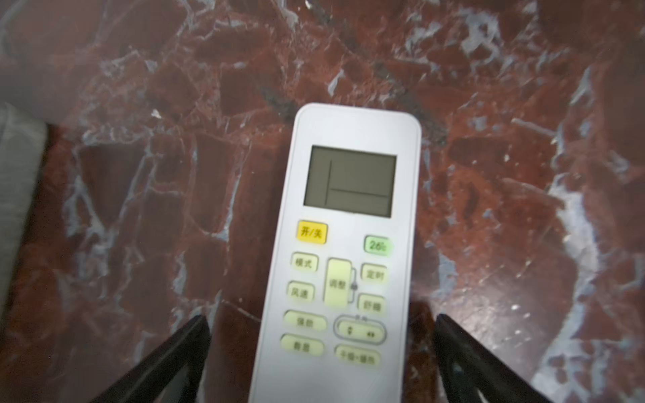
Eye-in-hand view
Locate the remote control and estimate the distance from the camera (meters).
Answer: (348, 244), 0.09 m
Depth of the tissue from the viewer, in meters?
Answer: Can't see any tissue.
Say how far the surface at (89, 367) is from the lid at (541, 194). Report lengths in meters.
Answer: Not in view.
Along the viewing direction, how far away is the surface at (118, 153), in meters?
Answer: About 0.12 m.
